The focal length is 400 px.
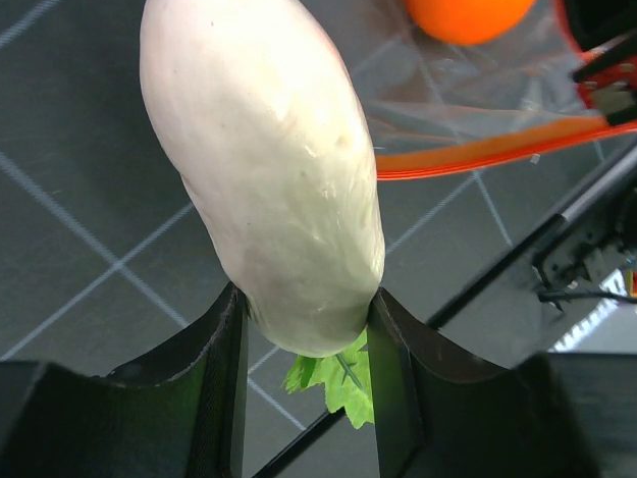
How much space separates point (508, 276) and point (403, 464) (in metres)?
0.270

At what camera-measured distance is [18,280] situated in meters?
0.205

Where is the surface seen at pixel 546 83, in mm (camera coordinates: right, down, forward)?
(161, -110, 278)

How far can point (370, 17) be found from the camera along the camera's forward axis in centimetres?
22.6

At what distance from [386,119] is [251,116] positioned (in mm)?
176

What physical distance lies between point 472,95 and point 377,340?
0.212 metres

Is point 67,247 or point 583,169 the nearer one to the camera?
point 67,247

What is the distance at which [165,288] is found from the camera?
0.760ft

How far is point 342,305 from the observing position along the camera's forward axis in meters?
0.123

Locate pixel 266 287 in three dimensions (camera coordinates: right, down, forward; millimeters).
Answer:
(-15, 14, 118)

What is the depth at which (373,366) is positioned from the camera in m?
0.119

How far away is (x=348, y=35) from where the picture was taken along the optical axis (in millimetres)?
225

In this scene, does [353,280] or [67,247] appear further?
[67,247]

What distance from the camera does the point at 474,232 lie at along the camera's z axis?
0.968 feet

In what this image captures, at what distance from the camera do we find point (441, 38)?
229 mm

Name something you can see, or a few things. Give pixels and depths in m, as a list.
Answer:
- glossy white toy radish (270, 168): 0.093 m
- orange (468, 10): 0.207 m

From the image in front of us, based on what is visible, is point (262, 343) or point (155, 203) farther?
point (262, 343)

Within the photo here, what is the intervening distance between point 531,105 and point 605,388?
29.7 centimetres
